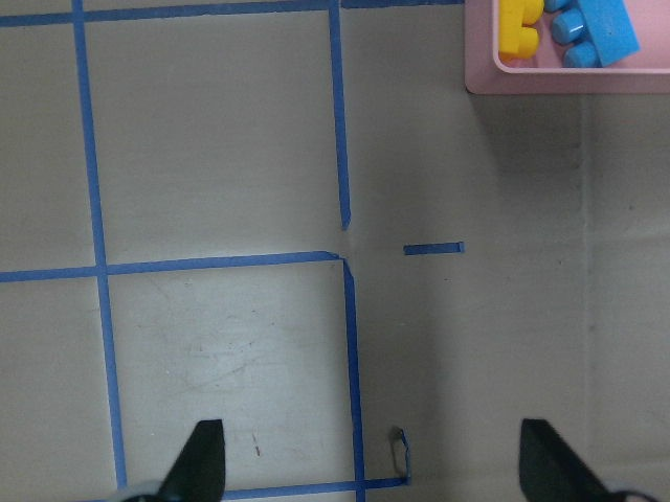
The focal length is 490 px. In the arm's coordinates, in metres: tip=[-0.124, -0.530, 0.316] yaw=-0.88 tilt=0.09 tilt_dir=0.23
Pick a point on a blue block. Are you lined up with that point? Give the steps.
Blue block: pixel (599, 25)
Going straight down, the gripper lands at: (340, 300)
Error right in the picture ≈ 0.236 m
Error up in the picture ≈ 0.248 m
Picture right, in the arm's axes = (cos(yaw), sin(yaw)) = (cos(-0.88), sin(-0.88)) = (0.637, -0.771)
Picture up, in the arm's axes = (-sin(yaw), cos(yaw)) = (0.771, 0.637)
Move = error right × picture right + error up × picture up = 0.236 × (0.637, -0.771) + 0.248 × (0.771, 0.637) = (0.342, -0.024) m
New position = tip + move = (-0.124, -0.530) + (0.342, -0.024) = (0.218, -0.554) m
Distance to move = √(0.342² + (-0.024)²) = 0.343 m
Lined up (within 0.02 m)? 0.343 ≥ 0.02, so no
